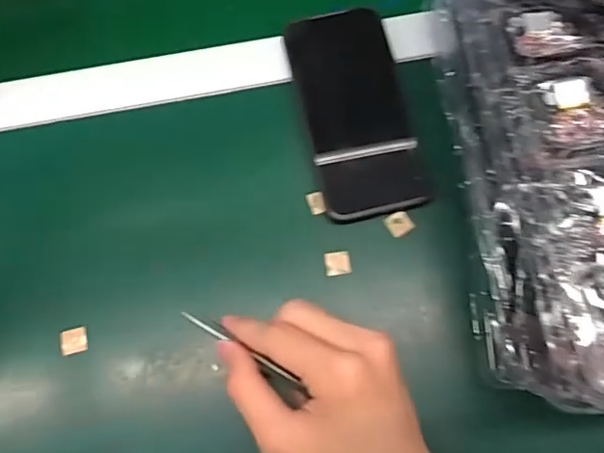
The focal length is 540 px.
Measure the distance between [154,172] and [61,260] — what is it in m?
0.110

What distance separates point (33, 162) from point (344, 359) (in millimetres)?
325

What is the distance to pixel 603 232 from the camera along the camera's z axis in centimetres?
24.9

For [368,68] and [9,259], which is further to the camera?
[9,259]

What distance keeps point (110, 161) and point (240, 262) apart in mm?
147

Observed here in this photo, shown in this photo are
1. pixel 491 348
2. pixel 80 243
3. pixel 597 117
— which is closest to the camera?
pixel 597 117

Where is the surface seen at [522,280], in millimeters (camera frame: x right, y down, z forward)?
(114, 28, 279)

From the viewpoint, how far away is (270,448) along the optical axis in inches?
11.37

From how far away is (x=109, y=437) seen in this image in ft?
1.569

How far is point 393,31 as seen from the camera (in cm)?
41.1

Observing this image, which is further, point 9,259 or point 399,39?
point 9,259

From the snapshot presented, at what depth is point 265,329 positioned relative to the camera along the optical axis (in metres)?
0.306

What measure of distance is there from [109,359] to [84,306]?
2.01 inches

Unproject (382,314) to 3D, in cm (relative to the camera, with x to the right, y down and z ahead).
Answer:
(5.5, 5.9, 37.0)

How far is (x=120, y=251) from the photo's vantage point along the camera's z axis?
49.7 cm

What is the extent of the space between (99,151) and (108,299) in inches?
5.20

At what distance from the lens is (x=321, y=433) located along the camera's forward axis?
0.928 feet

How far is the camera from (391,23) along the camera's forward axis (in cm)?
41.3

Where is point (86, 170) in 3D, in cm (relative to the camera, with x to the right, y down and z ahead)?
(-18.8, -5.0, 47.9)

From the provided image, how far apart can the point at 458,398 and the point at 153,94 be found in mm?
319

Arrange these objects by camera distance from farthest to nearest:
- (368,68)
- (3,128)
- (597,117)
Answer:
1. (3,128)
2. (368,68)
3. (597,117)

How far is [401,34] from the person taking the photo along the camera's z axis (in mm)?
406

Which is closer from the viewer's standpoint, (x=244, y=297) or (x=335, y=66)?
(x=335, y=66)
